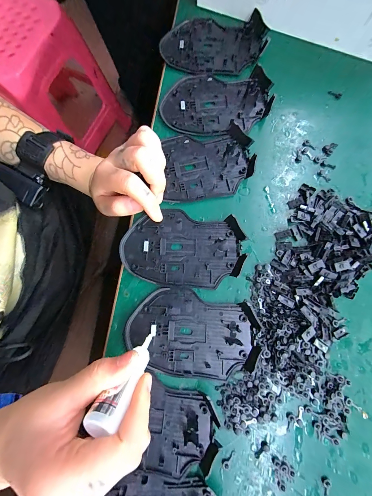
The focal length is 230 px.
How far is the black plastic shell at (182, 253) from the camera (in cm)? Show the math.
Edges: (119, 244), (246, 255)
True span: about 12.2 cm
Span in pixels = sqrt((246 - 119)^2 + (255 - 244)^2) = 127 px
Distance from the camera = focal length * true span / span in pixels = 230 * 12.2 / 127 = 22.1 cm
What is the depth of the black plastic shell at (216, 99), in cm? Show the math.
Edges: (160, 114), (274, 95)
True span: about 12.3 cm
Span in pixels = sqrt((274 - 160)^2 + (114 - 95)^2) = 116 px
Distance from the camera = focal length * true span / span in pixels = 230 * 12.3 / 116 = 24.4 cm
